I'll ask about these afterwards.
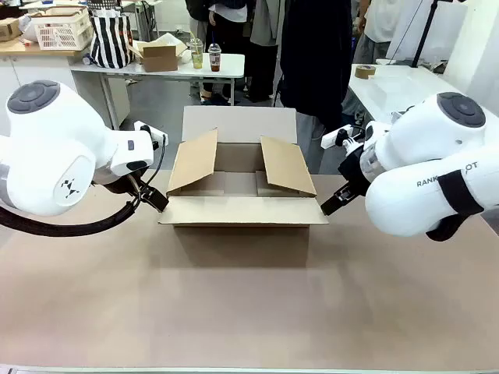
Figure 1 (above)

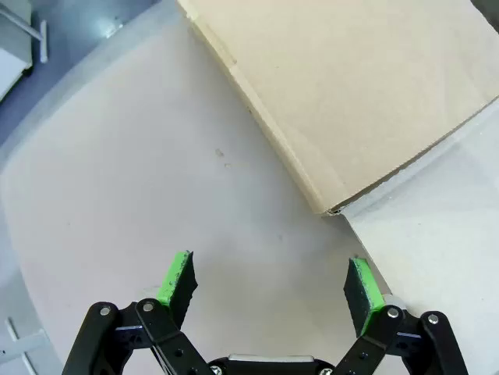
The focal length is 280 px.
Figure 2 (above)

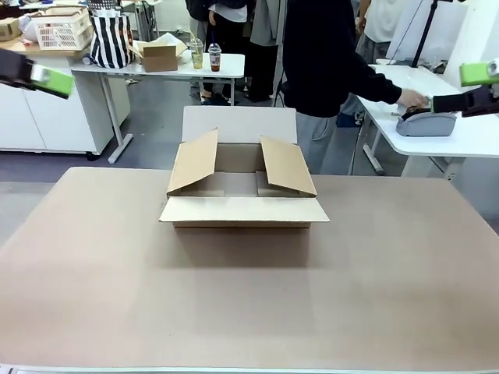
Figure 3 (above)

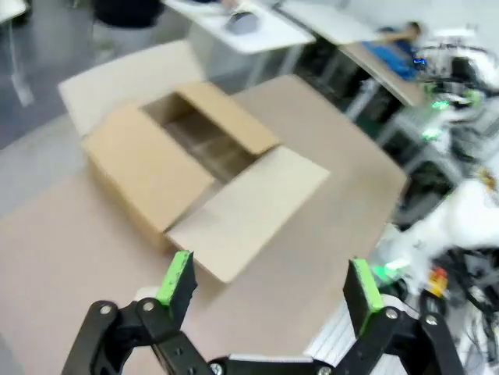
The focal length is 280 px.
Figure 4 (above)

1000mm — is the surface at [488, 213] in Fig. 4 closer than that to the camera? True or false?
True

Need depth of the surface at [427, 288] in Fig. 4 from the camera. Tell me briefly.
Close to 793mm.

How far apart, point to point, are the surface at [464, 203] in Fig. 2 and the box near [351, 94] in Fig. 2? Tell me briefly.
Roughly 81mm.

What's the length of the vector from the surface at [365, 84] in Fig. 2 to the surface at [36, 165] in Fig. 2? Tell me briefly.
It comes to 375mm.

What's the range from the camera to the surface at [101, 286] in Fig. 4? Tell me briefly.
About 444mm.

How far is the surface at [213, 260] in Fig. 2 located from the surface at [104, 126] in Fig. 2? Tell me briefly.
That's roughly 186mm.

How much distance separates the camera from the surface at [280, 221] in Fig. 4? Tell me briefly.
Looks like 498mm.

